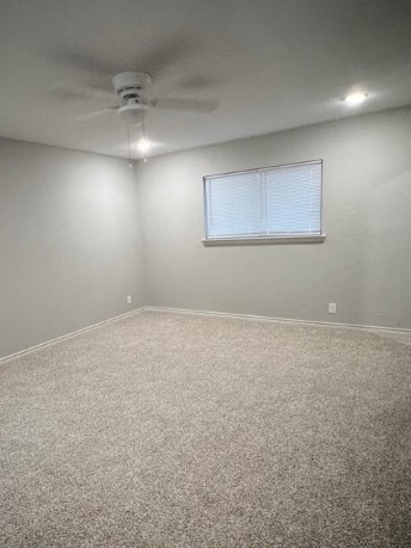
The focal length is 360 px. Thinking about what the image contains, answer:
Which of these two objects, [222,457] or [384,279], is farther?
[384,279]

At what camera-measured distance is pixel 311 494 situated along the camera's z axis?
1.78 metres

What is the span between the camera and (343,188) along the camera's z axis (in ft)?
14.1

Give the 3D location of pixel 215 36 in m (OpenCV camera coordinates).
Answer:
(0.03, -1.29, 2.09)

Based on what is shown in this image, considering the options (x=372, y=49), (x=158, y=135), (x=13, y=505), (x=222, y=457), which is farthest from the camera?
(x=158, y=135)

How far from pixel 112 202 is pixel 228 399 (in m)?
3.42

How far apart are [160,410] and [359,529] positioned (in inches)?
56.1

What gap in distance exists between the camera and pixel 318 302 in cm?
457

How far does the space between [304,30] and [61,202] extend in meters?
3.19

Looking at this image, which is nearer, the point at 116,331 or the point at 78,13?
the point at 78,13

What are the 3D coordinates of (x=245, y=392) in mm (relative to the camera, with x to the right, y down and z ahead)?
(295, 956, 2866)

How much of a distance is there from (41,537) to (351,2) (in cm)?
292

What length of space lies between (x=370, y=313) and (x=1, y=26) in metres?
4.22

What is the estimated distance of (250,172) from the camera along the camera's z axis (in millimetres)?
4746

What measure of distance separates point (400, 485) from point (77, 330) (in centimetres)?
379

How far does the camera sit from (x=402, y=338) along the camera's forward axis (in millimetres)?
4074

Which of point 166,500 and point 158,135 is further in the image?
point 158,135

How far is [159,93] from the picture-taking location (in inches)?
113

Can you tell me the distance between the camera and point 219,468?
6.43ft

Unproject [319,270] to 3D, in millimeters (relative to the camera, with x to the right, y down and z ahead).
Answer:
(1310, -17, 4513)

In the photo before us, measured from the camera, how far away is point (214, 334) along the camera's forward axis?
14.3 feet

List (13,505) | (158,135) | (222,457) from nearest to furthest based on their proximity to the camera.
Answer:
(13,505)
(222,457)
(158,135)

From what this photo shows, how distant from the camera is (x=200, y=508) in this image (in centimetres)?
167
